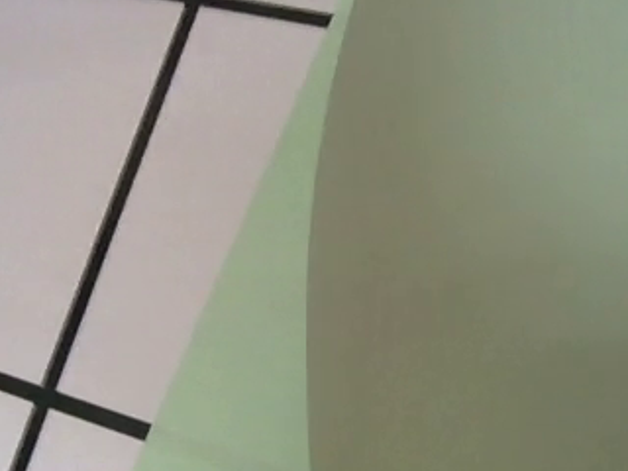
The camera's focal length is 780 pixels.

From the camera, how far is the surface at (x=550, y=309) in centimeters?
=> 15cm
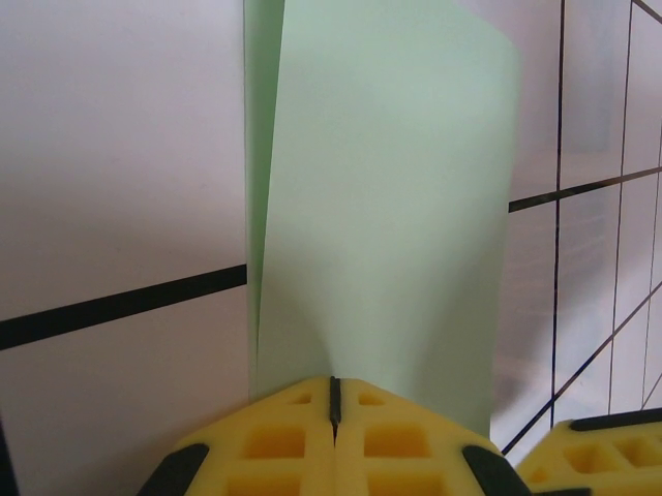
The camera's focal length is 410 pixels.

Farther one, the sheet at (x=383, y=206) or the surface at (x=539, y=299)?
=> the surface at (x=539, y=299)
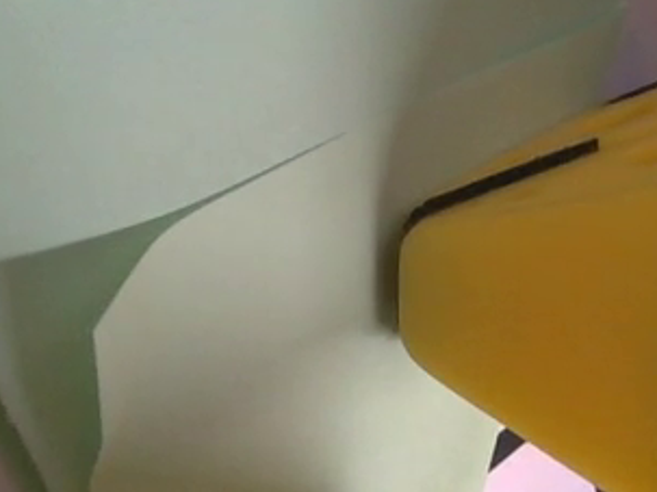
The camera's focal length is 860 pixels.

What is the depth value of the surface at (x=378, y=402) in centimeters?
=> 10cm
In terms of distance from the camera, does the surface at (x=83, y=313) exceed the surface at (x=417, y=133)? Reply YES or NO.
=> NO
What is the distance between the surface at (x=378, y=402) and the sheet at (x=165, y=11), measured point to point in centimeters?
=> 5cm
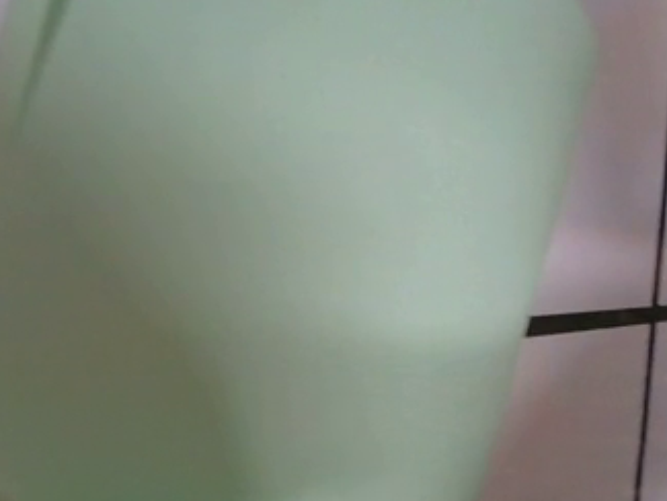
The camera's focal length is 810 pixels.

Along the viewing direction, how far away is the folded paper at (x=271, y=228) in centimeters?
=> 11cm
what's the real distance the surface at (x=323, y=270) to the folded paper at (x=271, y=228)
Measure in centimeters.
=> 1cm
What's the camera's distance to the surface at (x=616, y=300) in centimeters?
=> 17cm
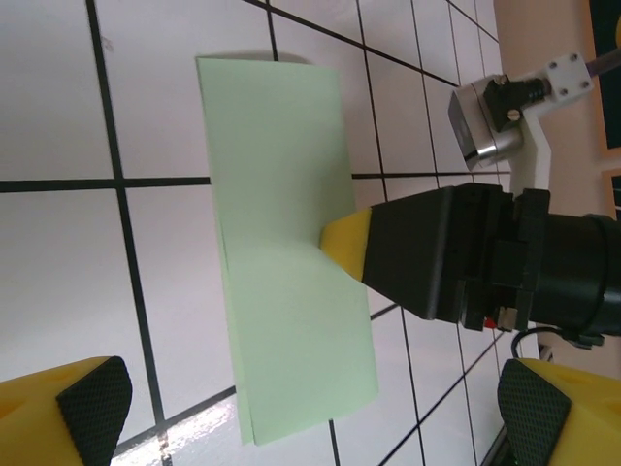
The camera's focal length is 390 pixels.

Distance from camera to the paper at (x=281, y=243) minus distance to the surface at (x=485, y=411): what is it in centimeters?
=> -20cm
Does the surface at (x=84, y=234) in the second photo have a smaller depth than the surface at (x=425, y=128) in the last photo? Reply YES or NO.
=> YES
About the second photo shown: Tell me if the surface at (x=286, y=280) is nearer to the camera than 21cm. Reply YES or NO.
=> YES
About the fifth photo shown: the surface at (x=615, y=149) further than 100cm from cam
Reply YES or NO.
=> NO
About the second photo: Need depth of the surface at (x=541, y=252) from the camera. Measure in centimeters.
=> 17cm
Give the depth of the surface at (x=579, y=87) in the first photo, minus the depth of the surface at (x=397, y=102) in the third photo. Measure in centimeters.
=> 7cm
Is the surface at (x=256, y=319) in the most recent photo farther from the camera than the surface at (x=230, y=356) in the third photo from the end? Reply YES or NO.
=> YES
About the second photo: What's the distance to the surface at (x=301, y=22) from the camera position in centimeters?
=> 8cm
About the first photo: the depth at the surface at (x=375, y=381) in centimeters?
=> 15cm
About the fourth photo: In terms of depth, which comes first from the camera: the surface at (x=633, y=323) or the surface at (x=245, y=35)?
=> the surface at (x=245, y=35)
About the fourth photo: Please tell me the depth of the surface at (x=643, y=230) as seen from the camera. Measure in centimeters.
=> 18cm
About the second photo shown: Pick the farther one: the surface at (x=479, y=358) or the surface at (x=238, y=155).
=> the surface at (x=479, y=358)
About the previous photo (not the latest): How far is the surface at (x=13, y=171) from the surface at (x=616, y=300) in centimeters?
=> 13cm
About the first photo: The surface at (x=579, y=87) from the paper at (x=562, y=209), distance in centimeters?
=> 3cm
